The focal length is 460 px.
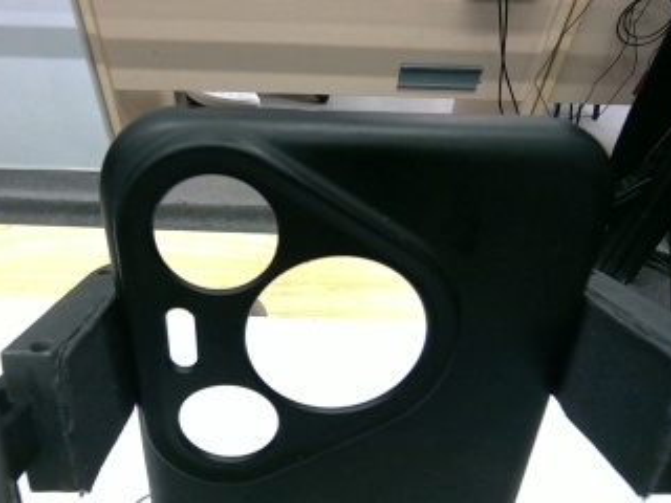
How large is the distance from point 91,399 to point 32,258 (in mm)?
288

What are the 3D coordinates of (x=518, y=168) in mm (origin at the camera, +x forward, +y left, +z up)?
(73, -28, 13)

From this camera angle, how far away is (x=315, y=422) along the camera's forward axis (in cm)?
8.7

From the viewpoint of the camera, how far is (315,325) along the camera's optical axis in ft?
0.834

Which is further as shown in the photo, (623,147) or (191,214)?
(191,214)

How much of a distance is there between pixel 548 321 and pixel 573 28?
1314 mm

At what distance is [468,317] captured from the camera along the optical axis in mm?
82

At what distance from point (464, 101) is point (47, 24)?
3.665 feet

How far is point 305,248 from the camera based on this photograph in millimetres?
74

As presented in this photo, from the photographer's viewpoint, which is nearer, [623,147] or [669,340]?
[669,340]

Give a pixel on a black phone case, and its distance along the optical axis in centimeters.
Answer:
(357,304), 28.0 centimeters

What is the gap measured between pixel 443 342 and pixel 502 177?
0.030 metres

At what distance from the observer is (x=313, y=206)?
71 millimetres

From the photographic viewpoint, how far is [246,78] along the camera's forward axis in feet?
3.989

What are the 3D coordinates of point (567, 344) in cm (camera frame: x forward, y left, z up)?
(8.5, -4.1, -1.7)

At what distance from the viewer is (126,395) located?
82mm

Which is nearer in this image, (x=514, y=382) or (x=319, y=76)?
(x=514, y=382)

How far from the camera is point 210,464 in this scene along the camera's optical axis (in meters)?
0.089
